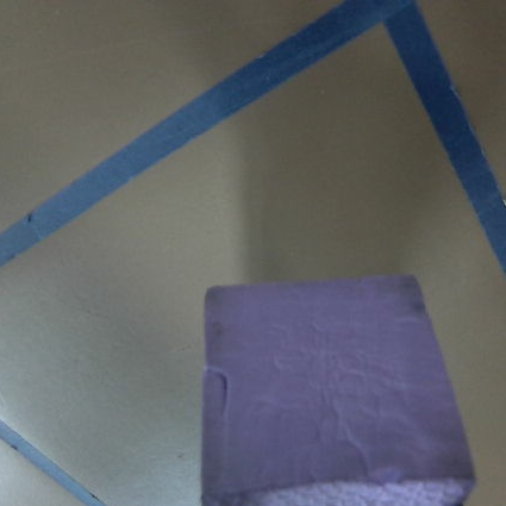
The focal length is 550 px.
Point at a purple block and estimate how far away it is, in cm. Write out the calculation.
Location: (330, 394)
Endpoints: (202, 423), (462, 423)
Size in pixels = 462 − 202 = 260 px
Actual size ≈ 6.0 cm
Depth = focal length × actual size ÷ size in pixels = 550 × 6.0 ÷ 260 = 12.7 cm
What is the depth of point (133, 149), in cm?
18.1
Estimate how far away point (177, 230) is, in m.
0.198
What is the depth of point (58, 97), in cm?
17.3
